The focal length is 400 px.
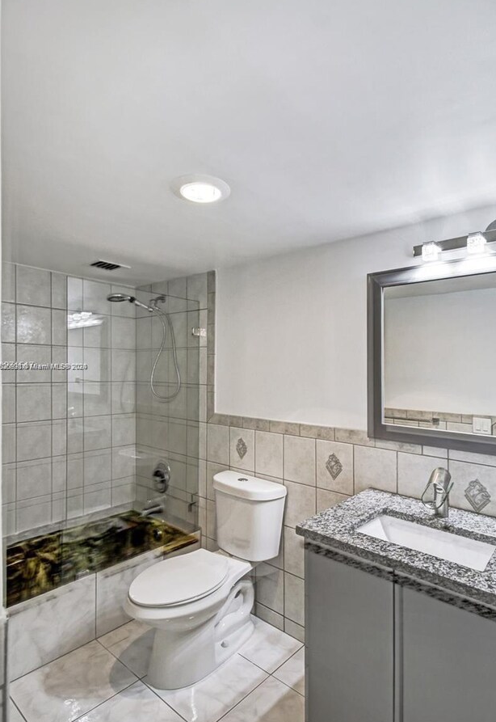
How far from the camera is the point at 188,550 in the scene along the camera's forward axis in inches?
103

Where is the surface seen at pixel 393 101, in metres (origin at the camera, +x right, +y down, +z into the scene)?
(0.36, -0.63, 0.98)

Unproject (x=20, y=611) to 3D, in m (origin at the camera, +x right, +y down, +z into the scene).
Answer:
(-1.08, 1.19, 1.85)

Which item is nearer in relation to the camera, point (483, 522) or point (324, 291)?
point (483, 522)

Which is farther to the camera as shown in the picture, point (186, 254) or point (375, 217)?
point (186, 254)

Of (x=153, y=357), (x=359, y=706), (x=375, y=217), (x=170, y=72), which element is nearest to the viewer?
(x=170, y=72)

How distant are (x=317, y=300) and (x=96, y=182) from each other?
1187 millimetres

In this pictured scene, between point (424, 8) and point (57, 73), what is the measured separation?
0.76 m

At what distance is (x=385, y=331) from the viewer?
6.10ft

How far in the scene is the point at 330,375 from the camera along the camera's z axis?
2.04m

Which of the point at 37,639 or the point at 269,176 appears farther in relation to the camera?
the point at 37,639

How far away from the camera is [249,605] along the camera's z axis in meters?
2.23

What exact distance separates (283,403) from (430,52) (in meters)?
1.67

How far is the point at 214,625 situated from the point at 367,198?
6.81 feet

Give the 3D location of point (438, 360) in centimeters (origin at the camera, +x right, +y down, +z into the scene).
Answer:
(83, 0, 173)

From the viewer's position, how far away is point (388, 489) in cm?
182

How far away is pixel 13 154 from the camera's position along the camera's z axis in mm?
1186

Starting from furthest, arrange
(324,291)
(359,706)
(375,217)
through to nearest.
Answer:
(324,291), (375,217), (359,706)

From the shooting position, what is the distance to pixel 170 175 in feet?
4.40

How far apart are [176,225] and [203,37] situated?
1.04 metres

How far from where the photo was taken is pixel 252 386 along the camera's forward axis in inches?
94.8

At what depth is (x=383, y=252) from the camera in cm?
188

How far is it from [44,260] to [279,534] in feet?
6.09
